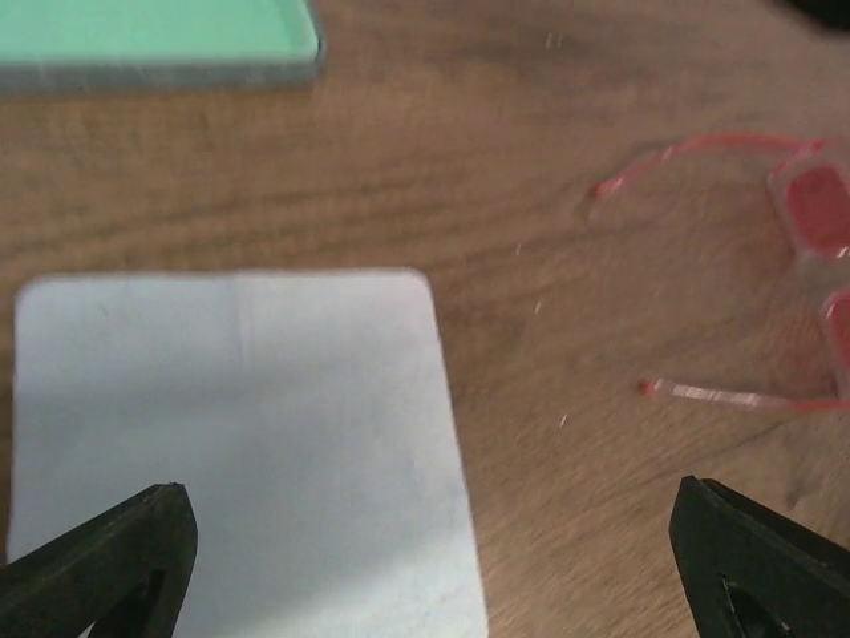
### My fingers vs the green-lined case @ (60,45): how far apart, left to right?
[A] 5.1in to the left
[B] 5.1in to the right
A

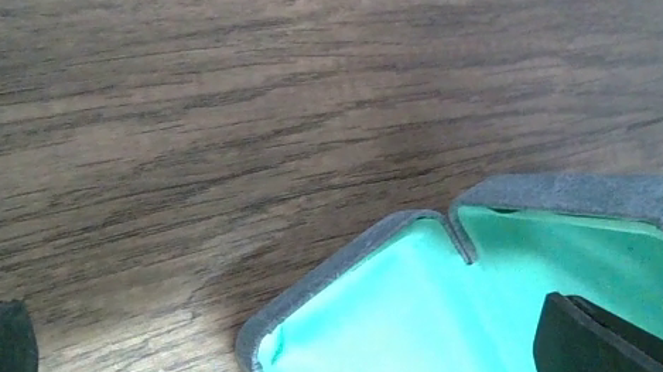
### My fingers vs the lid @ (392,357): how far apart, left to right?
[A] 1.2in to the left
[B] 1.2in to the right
B

